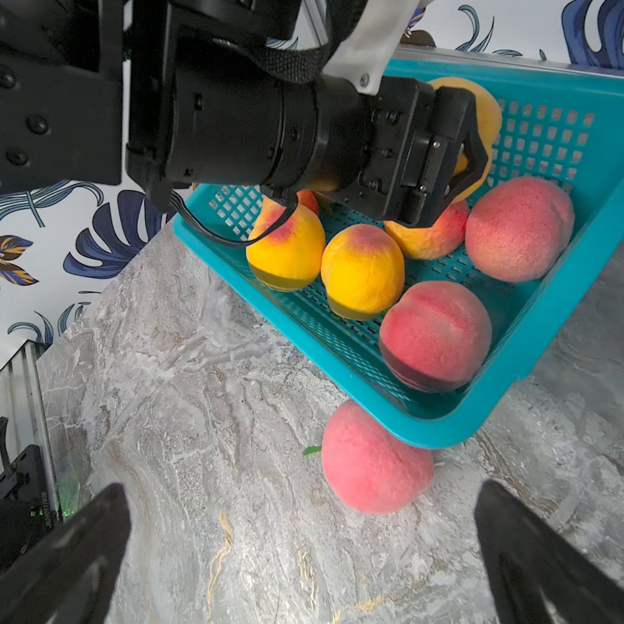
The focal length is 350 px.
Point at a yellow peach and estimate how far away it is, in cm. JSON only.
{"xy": [361, 259], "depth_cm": 29.7}
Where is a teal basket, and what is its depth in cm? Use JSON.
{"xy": [589, 132], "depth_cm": 25.3}
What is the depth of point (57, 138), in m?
0.135
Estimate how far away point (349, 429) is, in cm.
24.0
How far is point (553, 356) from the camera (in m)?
0.270
